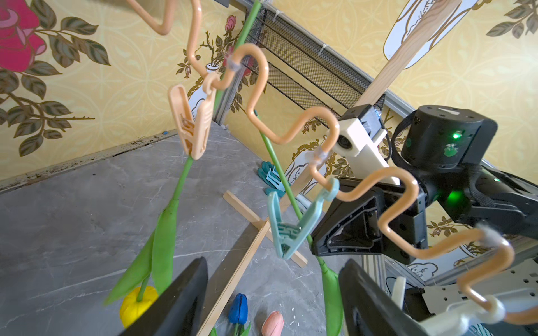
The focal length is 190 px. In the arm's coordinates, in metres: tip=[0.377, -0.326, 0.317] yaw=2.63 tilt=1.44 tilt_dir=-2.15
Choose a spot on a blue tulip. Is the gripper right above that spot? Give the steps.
Blue tulip: pixel (238, 315)
Going straight down, the gripper lands: below the image
Gap right in the image ≈ 0.087 m
Gap up in the image ≈ 0.071 m
Image right, in the arm's axes = (cos(yaw), sin(yaw)) = (cos(2.63), sin(2.63)) = (-0.872, 0.490)
Image up, in the arm's axes = (-sin(yaw), cos(yaw)) = (-0.490, -0.872)
Move = gap right × image right + gap up × image up = 0.087 × (-0.872, 0.490) + 0.071 × (-0.490, -0.872) = (-0.111, -0.019) m
New position = tip + move = (0.377, -0.326) + (-0.111, -0.019) = (0.266, -0.345) m
Length of the move = √((-0.111)² + (-0.019)²) = 0.113 m
Lined up (within 0.02 m)? 0.113 ≥ 0.02, so no
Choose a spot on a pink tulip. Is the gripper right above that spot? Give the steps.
Pink tulip: pixel (273, 324)
Going straight down, the gripper lands: below the image
Gap right in the image ≈ 0.156 m
Gap up in the image ≈ 0.068 m
Image right, in the arm's axes = (cos(yaw), sin(yaw)) = (cos(2.63), sin(2.63)) = (-0.872, 0.490)
Image up, in the arm's axes = (-sin(yaw), cos(yaw)) = (-0.490, -0.872)
Move = gap right × image right + gap up × image up = 0.156 × (-0.872, 0.490) + 0.068 × (-0.490, -0.872) = (-0.169, 0.017) m
New position = tip + move = (0.377, -0.326) + (-0.169, 0.017) = (0.208, -0.309) m
Length of the move = √((-0.169)² + 0.017²) = 0.170 m
Lined up (within 0.02 m)? 0.170 ≥ 0.02, so no
